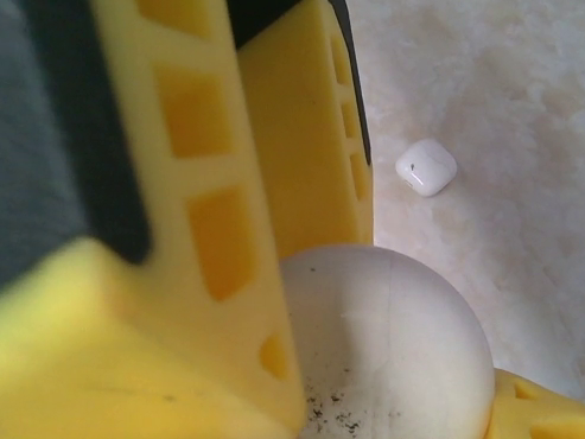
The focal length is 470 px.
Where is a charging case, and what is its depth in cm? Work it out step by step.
Location: (425, 166)
Endpoints: (408, 148), (446, 185)
Apparent size = sqrt((446 - 408)^2 + (185 - 148)^2) = 53 px
Physical size: about 4.6 cm
Depth = focal length * physical size / apparent size = 470 * 4.6 / 53 = 40.8 cm
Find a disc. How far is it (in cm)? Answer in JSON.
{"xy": [387, 326], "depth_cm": 6.9}
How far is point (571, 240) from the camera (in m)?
0.395
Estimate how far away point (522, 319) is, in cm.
36.5
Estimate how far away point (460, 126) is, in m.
0.434
